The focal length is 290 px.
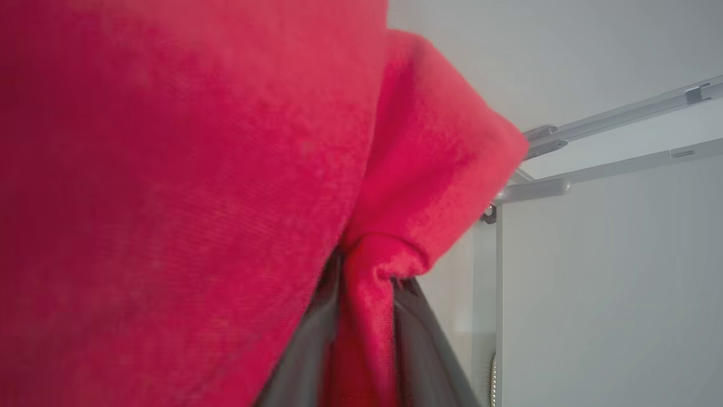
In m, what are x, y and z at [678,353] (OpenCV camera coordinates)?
(0.556, 0.264, 0.488)

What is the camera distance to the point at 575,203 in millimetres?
703

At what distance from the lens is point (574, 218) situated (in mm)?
696

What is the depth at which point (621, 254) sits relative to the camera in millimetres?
608

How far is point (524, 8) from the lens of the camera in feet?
1.36

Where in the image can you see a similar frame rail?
(618, 114)

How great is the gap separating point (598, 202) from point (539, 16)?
0.47 meters

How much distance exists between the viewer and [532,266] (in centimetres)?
72.8

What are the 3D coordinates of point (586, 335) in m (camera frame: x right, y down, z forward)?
(0.472, 0.277, 0.607)

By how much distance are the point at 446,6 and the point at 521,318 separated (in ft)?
2.27

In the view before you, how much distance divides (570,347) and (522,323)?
105 millimetres

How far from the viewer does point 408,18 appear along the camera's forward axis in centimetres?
49.3

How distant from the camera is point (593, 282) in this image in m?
0.63

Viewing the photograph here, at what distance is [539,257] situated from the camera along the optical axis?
72.5 cm
